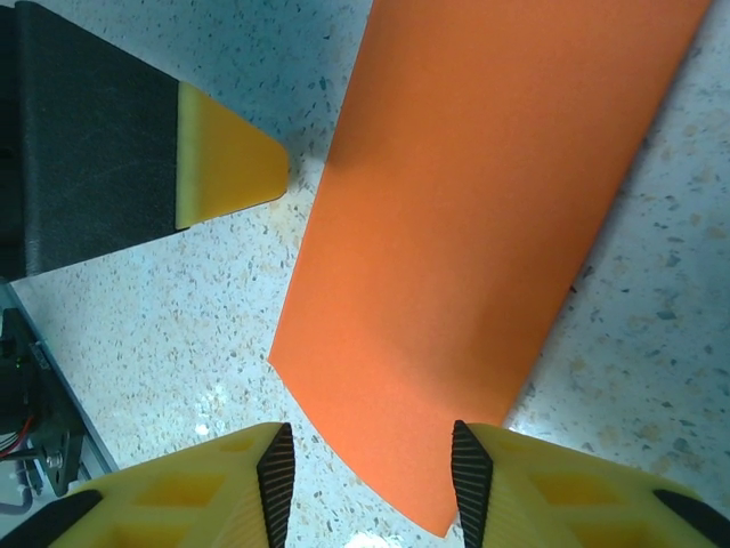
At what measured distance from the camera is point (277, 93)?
0.579 feet

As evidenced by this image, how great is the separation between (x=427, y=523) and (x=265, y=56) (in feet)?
0.597

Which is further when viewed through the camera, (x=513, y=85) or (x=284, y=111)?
(x=284, y=111)

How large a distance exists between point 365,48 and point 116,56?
0.254 feet

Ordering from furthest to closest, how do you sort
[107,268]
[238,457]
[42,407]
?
[42,407] > [107,268] > [238,457]

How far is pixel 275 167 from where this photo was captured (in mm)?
135

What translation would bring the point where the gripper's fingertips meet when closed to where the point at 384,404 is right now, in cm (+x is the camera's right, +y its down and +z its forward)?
(0.5, 0.7, 5.3)

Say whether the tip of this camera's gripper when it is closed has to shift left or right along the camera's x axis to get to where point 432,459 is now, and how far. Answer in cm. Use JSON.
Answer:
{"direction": "right", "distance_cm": 1.9}

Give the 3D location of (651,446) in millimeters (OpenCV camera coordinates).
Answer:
(63, 37, 98)

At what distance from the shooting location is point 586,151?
4.13 inches

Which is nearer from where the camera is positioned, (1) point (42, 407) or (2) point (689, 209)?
(2) point (689, 209)

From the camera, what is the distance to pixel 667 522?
0.054 m

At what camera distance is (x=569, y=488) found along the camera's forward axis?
0.227 ft

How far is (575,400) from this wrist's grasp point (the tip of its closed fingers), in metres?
0.052

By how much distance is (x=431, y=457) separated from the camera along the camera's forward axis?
13.5 cm

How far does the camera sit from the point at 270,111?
179mm

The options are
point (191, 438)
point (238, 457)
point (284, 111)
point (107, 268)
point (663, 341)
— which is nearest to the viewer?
point (238, 457)

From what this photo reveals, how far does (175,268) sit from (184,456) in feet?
0.585

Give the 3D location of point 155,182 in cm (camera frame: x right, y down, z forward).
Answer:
(-5.2, -2.4, 10.8)

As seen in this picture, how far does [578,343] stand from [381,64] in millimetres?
103

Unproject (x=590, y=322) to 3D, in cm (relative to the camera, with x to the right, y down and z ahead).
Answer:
(5.3, 1.0, 10.6)

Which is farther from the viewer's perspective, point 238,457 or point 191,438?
point 191,438

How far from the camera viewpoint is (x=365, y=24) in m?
0.147

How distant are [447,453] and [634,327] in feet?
0.207

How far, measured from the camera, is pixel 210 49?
207mm

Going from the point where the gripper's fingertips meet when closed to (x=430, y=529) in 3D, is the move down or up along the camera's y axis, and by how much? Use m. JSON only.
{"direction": "down", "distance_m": 0.042}
